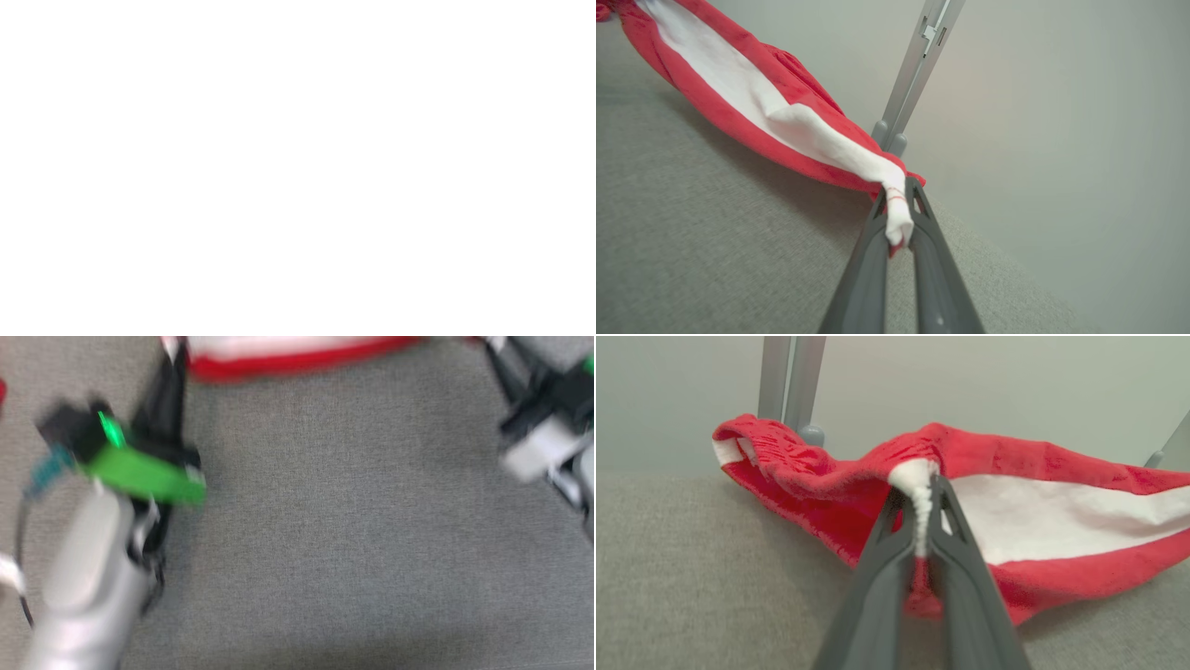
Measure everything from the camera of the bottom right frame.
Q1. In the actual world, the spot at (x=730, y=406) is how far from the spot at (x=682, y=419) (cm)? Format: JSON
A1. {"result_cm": 6.1}

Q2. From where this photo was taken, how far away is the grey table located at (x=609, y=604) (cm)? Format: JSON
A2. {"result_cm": 14.7}

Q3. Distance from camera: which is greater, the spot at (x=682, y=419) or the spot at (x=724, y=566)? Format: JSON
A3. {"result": "spot at (x=682, y=419)"}

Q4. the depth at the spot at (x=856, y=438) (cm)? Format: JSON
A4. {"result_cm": 60.7}

